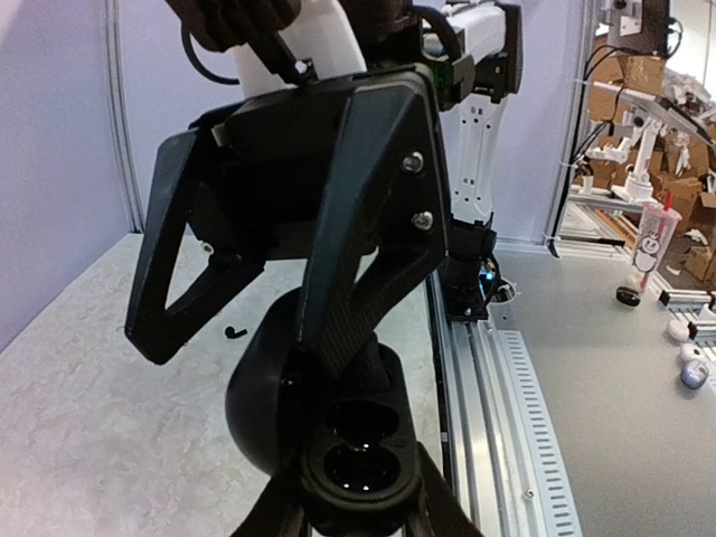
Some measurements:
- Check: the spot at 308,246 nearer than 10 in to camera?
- yes
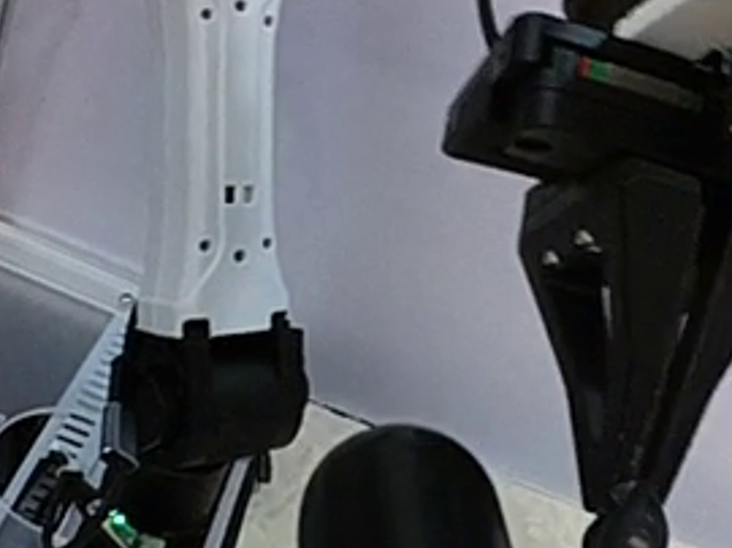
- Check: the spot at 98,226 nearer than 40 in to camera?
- yes
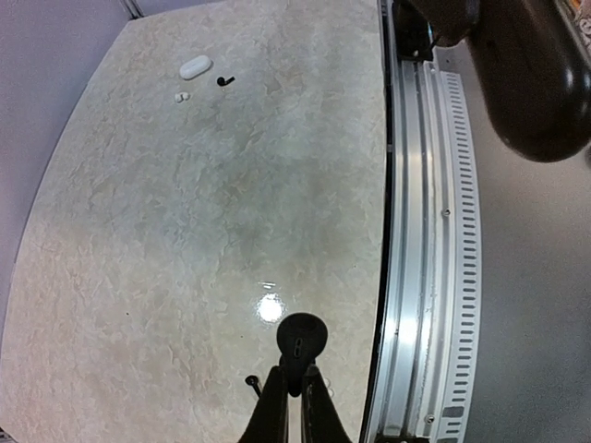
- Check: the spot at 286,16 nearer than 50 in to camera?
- yes
